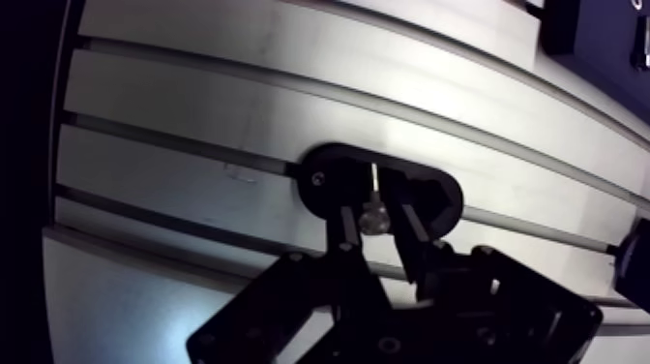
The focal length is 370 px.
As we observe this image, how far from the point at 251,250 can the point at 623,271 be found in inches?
12.67

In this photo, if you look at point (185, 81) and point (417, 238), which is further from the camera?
point (185, 81)

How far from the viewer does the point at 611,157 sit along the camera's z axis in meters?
0.226

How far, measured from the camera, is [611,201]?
0.234m

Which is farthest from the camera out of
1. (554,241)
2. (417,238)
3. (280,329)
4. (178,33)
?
(554,241)

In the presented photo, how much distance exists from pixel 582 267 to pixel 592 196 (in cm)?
6.3

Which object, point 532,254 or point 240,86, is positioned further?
point 532,254

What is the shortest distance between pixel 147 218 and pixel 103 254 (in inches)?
1.53

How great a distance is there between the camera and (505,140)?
22.5 cm

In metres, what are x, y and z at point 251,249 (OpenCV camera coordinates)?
(-0.037, 0.040, 0.228)

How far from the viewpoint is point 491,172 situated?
22.3 centimetres

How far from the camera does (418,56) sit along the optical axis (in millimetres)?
205

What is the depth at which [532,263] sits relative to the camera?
0.792 feet

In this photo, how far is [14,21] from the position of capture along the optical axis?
0.174m

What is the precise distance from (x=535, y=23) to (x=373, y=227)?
18.3 cm

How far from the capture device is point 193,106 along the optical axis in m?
0.205

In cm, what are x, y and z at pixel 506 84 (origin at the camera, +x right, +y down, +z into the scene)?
(12.7, -6.6, 21.1)

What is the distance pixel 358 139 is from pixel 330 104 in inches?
1.04

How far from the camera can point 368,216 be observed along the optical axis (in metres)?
0.171

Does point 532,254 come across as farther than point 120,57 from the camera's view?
Yes

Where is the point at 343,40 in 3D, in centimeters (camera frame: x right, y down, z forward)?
(1.9, -8.3, 20.1)

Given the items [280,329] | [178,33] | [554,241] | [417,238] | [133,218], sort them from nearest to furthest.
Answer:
[280,329], [417,238], [178,33], [133,218], [554,241]

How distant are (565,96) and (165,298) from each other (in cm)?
31.2
